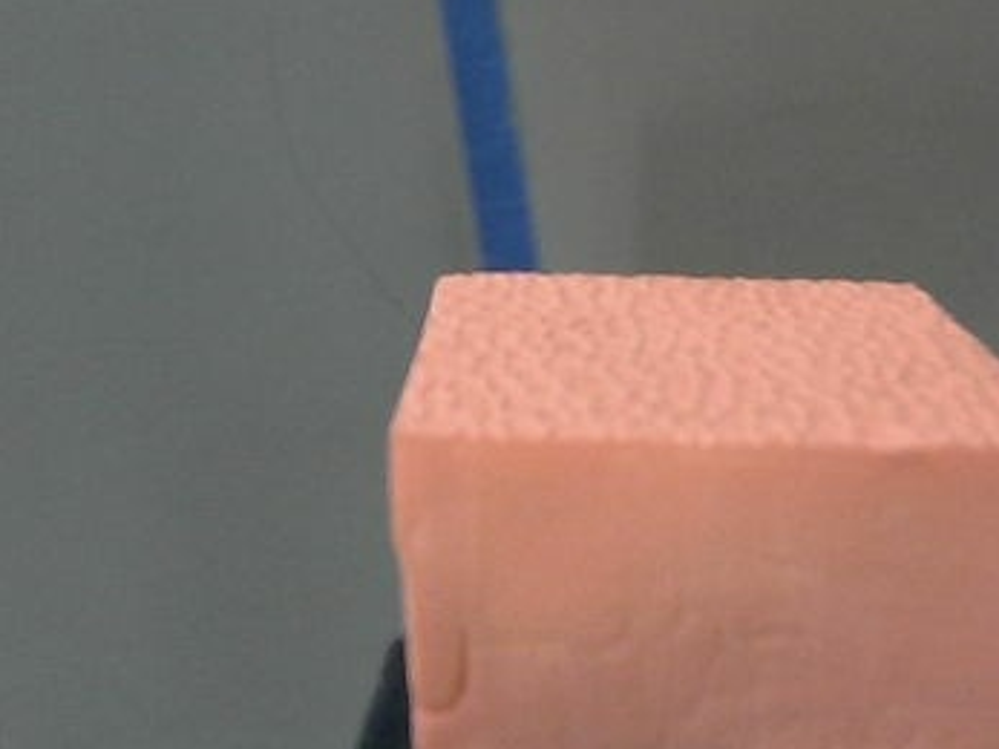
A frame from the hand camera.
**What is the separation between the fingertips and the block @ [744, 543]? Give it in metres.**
It measures 0.054 m.

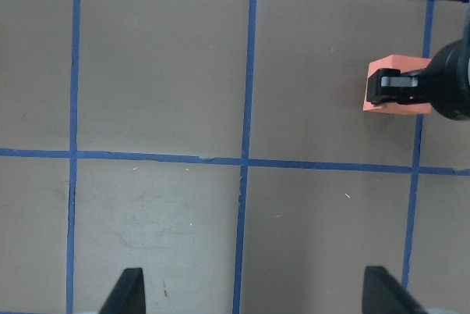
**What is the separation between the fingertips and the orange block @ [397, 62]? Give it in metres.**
It measures 0.402 m.

